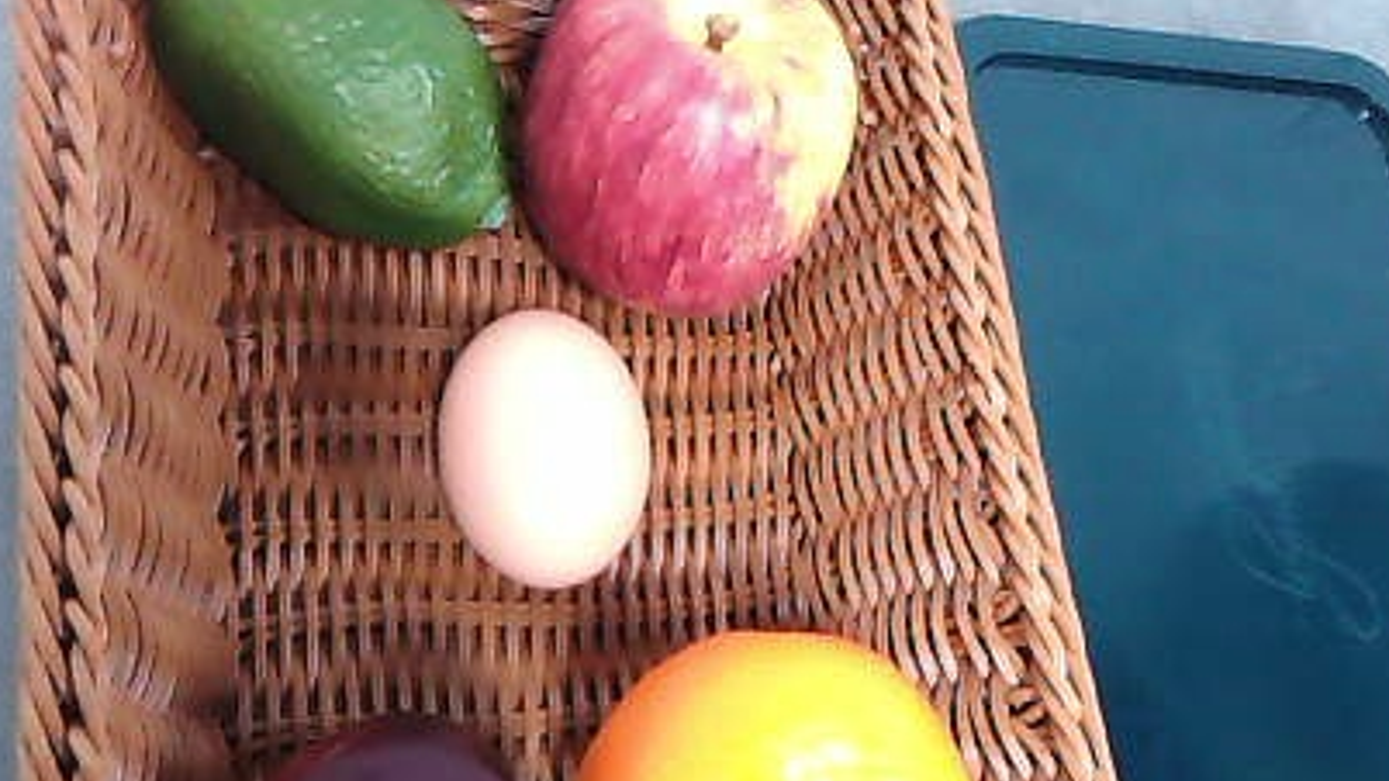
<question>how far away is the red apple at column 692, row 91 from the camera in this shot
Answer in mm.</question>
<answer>311</answer>
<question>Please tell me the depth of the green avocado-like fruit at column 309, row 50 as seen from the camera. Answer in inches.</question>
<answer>12.2</answer>
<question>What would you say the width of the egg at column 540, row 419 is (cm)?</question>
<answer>4.2</answer>
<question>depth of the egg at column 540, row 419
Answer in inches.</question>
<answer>12.4</answer>
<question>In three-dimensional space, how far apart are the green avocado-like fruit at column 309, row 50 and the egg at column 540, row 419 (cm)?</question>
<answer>8.5</answer>
